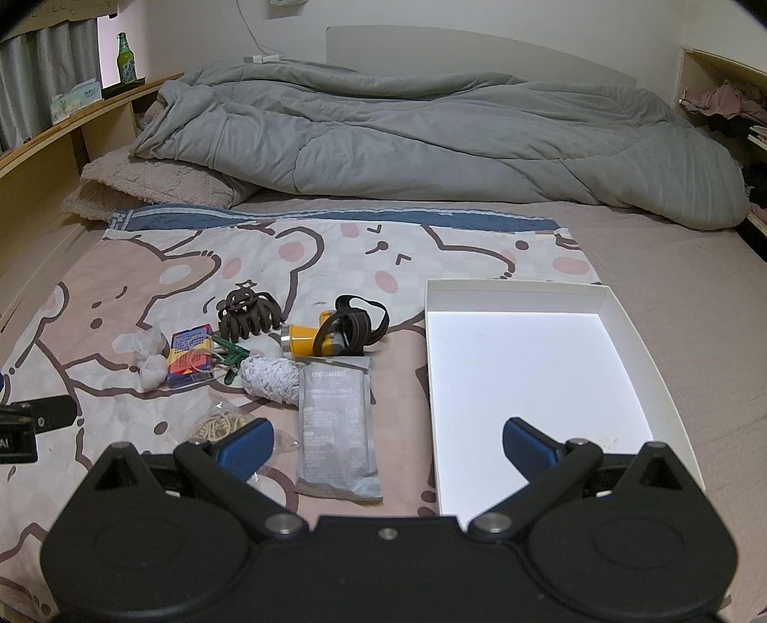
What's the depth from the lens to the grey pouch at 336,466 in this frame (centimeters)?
29.3 centimeters.
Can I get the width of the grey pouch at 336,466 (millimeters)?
65 millimeters.
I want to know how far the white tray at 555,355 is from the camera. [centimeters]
40.6 centimeters.
